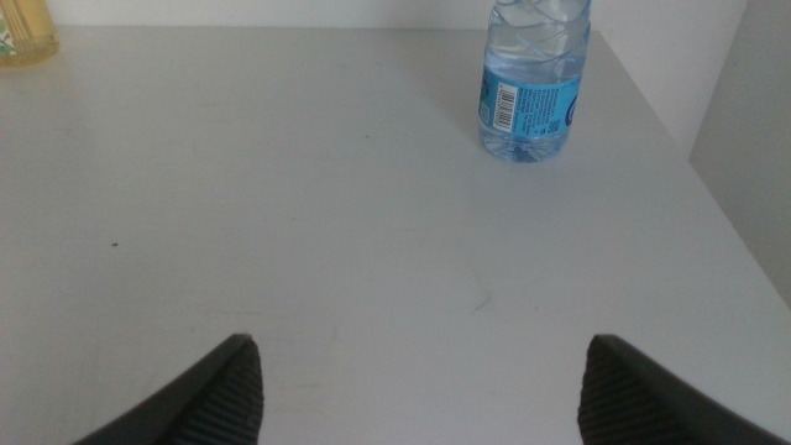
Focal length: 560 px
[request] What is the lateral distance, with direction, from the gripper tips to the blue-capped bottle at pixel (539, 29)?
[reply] right 7.9 centimeters
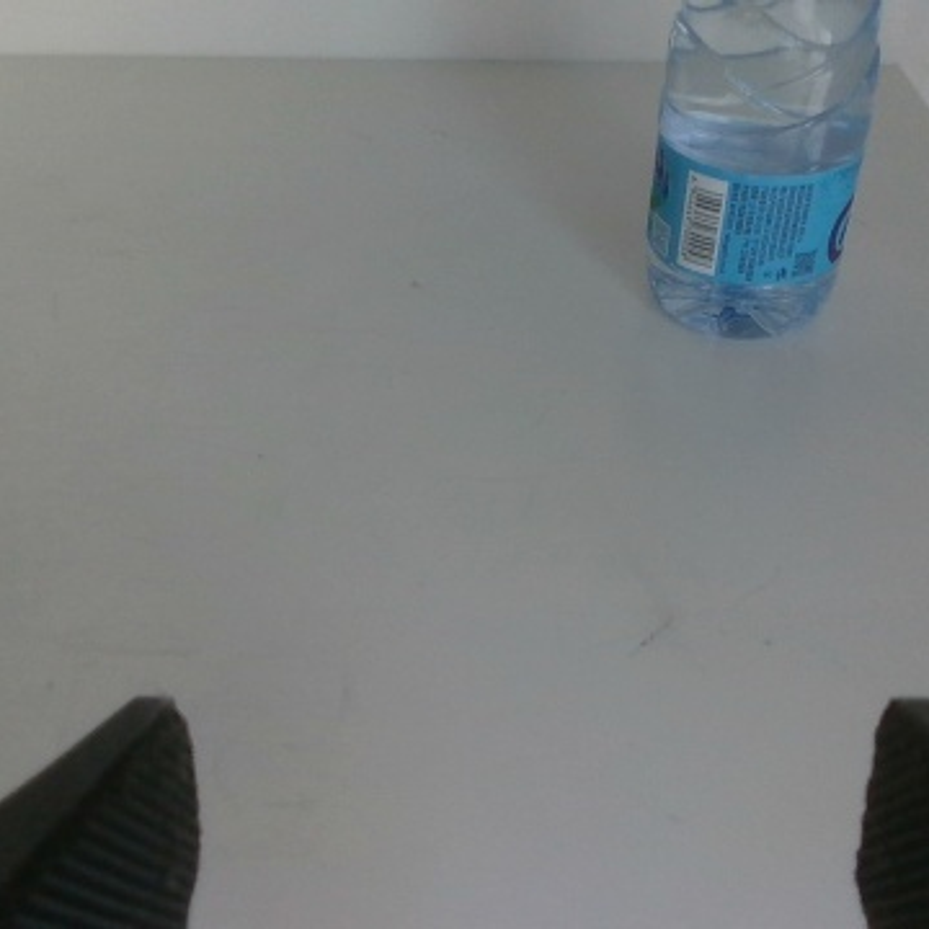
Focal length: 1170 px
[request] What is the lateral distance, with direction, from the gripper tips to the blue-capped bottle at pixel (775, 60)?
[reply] right 7.9 centimeters
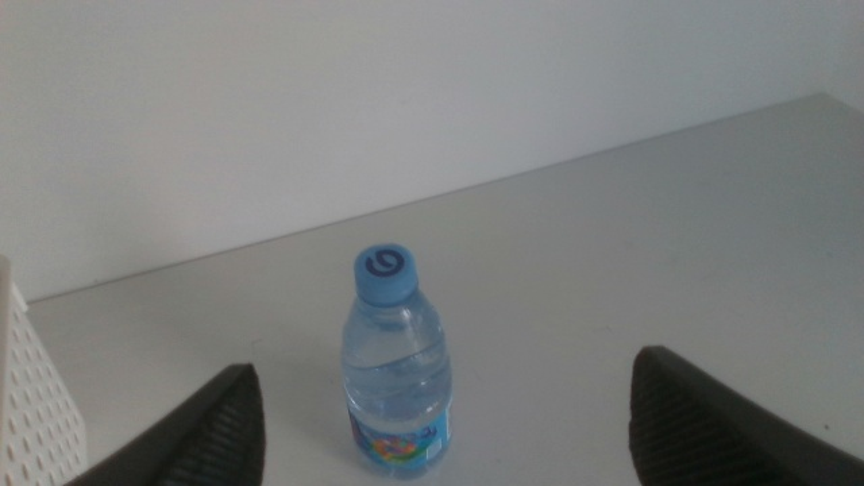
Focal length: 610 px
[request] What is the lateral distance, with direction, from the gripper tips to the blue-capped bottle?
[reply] left 2.2 centimeters
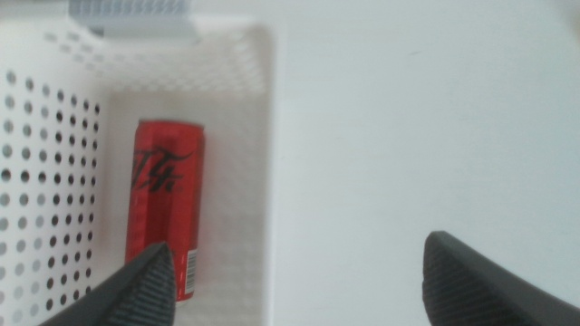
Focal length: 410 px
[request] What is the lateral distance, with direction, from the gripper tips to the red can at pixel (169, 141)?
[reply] left 9.1 centimeters
